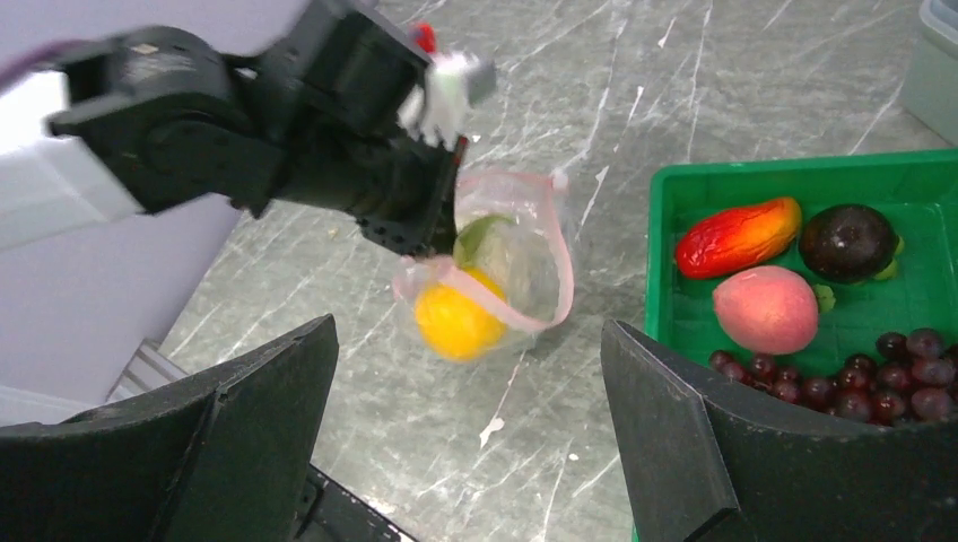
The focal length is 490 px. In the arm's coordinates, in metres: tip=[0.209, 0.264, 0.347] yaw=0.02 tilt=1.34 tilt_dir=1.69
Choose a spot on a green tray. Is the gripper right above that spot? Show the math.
Green tray: at (903, 183)
Where the gripper would land: (627, 445)
Gap right in the picture: about 0.251 m
Gap up in the picture: about 0.192 m
Picture right, in the arm's axes = (cos(yaw), sin(yaw)) = (cos(0.02), sin(0.02)) = (1.000, 0.020)
Picture up, in the arm's axes = (-sin(yaw), cos(yaw)) = (-0.020, 1.000)
Move = gap right * picture right + gap up * picture up = 0.251 * (1.000, 0.020) + 0.192 * (-0.020, 1.000) = (0.247, 0.197) m
New position = tip + move = (0.209, 0.264) + (0.247, 0.197) = (0.456, 0.461) m
Length of the move = sqrt(0.247^2 + 0.197^2) = 0.316 m
Lined up (within 0.02 m)? 0.316 >= 0.02, so no
